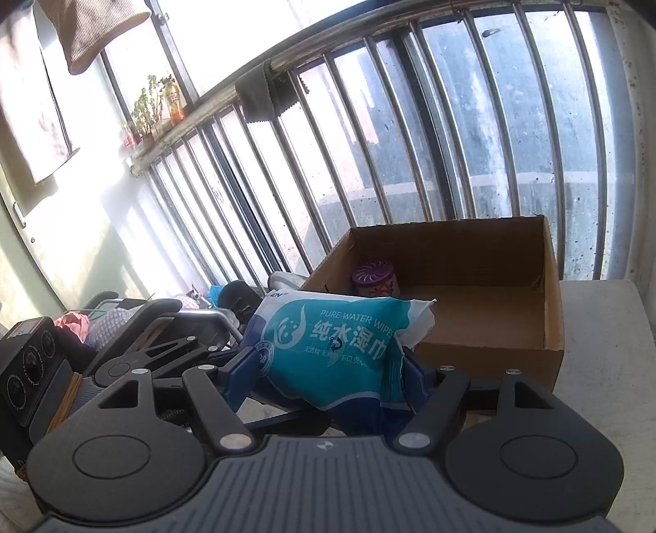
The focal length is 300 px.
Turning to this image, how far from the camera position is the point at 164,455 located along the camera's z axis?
0.151ft

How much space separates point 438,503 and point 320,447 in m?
0.026

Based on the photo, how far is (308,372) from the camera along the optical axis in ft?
0.378

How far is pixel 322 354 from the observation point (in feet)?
0.378

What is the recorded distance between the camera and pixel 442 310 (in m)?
0.440

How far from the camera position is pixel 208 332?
67.0 cm

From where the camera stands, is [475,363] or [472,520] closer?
[472,520]

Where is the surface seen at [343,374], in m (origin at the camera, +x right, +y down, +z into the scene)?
(0.005, 0.034, 0.109)

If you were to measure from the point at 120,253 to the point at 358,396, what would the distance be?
4.544 feet

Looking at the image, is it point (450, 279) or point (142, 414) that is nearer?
point (142, 414)

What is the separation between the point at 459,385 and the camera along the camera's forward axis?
0.082 metres

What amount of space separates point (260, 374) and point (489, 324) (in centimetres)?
35.8

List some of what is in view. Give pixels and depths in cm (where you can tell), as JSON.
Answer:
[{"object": "cardboard box", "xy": [492, 312], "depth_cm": 39.3}, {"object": "pack", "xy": [332, 349]}, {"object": "pale table", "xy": [602, 328]}, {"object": "purple-lidded container", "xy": [375, 279], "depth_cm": 48.1}]

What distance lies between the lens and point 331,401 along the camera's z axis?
0.108m

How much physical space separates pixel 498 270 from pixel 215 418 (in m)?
0.454

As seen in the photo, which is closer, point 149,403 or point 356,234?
point 149,403

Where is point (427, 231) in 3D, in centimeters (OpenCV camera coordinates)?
(15.0, -8.1, 44.7)

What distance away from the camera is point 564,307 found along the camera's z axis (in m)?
0.341
